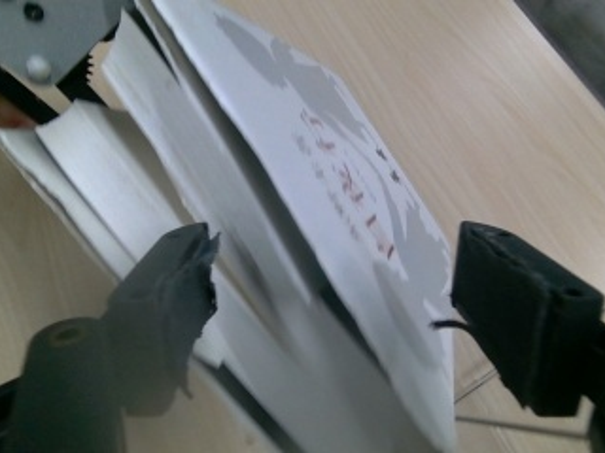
Between point (399, 33) and point (42, 267), which is at greater depth?
point (399, 33)
Answer this for the image: point (592, 229) closer to the camera than point (554, 102)? True or false?
true
So how far away from us is point (218, 208) in this picture? Round it.
13 cm
How far off is point (498, 251) from whoever took this picture? Round it.
9 cm
What's the depth of point (172, 167) in this frame? Round it.
13 cm
Can you measure point (592, 229) to point (399, 33)? Round it.
25 cm
Give an estimate of the distance between point (42, 267) and point (498, 251). Round it.
26 cm
